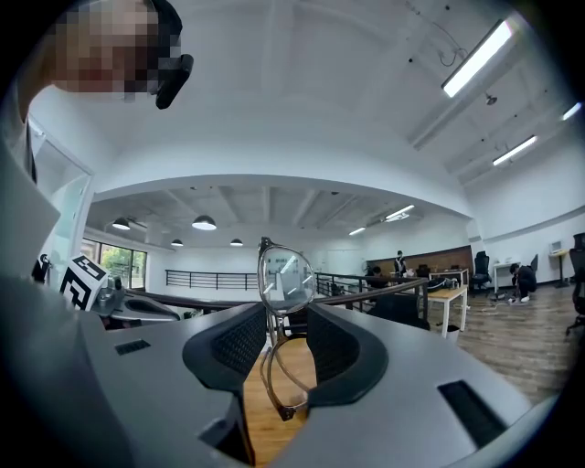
How far is it from pixel <249, 132> over to pixel <356, 177>, in metres?
1.37 m or so.
Which is nearer to the camera, would you say: pixel <332, 258> or pixel <335, 121>?
Pixel <335, 121>, by the look of it.
Please compute the straight-line distance between pixel <369, 204> and pixel <335, 121>. I need it in metres.
Roughly 3.85 m.
From this vantage point, how far off is pixel <234, 303>, in metres?
Roughly 1.05 m.
In three-dimensional space, how far apart are pixel <257, 132> and pixel <234, 303>, in metres?
Estimated: 1.83 m.
What's the camera depth reading for pixel <249, 132>, in metres?
The camera is 1.36 m from pixel <249, 132>.
Please report the distance between the lens and pixel <257, 132>. I need it in metres.
Depth: 1.38 m.
